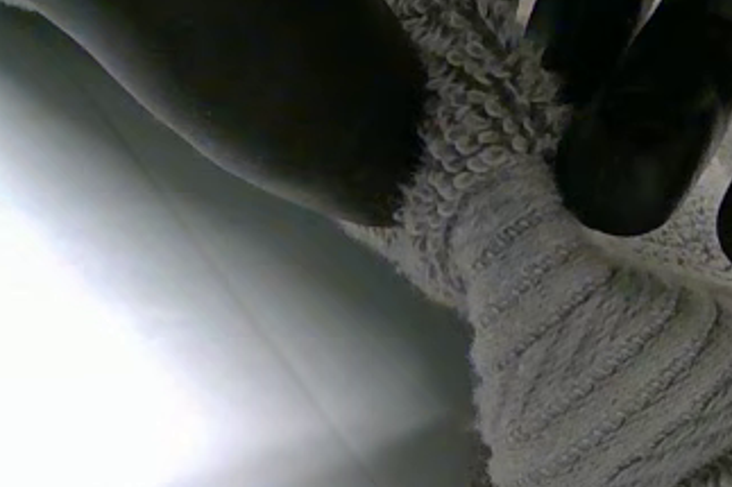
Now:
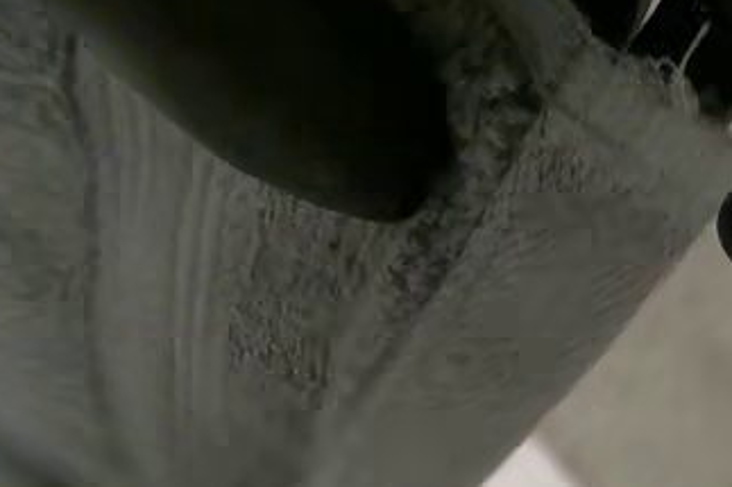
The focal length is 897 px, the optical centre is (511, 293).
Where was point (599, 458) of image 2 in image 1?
out of view
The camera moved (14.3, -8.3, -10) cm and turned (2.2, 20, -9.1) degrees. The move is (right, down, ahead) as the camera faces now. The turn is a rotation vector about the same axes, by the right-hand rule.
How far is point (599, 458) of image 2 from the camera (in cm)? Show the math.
In image 1: out of view, so can't triangulate
Depth by eye ~ 71.7 cm
